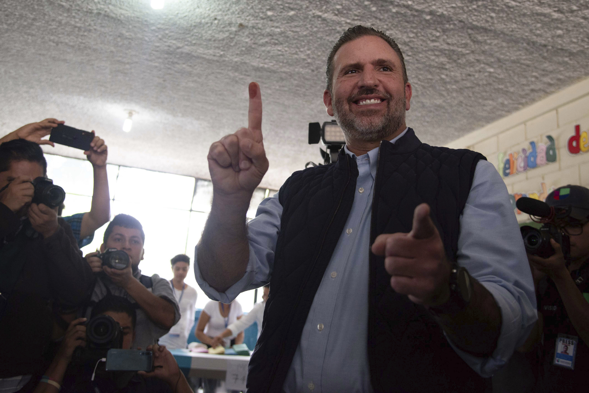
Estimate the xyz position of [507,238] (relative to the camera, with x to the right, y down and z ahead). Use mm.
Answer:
(360, 72, 711)

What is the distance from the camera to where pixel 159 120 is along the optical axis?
5020mm

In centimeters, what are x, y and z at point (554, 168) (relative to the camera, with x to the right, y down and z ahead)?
(218, -23, 352)

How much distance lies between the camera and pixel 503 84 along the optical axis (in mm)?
3518

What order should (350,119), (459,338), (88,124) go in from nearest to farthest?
(459,338), (350,119), (88,124)

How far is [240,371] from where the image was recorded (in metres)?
2.56

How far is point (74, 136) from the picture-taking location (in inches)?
85.1

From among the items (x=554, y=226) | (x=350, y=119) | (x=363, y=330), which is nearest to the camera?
(x=363, y=330)

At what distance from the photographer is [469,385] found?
2.23 feet

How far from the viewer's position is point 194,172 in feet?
24.0

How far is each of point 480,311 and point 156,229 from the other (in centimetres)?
730

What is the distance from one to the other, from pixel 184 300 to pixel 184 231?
11.3 feet

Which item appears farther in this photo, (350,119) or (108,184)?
(108,184)

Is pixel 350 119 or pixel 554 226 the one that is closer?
pixel 350 119

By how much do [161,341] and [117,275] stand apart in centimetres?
186

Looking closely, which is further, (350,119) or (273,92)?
(273,92)

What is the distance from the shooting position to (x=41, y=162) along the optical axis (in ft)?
5.84

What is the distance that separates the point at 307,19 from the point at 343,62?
1933 millimetres

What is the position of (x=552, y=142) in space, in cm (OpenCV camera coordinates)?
(219, -46, 357)

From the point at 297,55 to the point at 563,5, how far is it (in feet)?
5.90

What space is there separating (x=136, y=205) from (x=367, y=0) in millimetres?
5901

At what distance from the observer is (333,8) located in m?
2.73

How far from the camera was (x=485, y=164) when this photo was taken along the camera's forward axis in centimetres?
84
